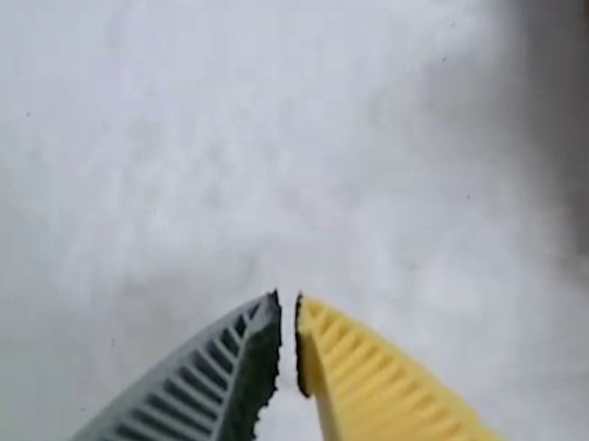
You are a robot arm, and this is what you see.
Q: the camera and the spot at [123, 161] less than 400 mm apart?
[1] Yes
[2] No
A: 1
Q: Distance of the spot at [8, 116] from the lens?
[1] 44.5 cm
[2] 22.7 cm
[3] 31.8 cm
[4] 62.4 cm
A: 2
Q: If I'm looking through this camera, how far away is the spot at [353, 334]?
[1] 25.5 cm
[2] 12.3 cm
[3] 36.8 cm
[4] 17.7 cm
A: 2
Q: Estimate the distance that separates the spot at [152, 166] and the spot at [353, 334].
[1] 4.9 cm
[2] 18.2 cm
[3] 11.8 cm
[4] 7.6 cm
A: 3
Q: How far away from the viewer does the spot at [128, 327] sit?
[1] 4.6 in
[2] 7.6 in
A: 2
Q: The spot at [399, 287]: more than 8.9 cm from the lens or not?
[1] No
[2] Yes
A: 2
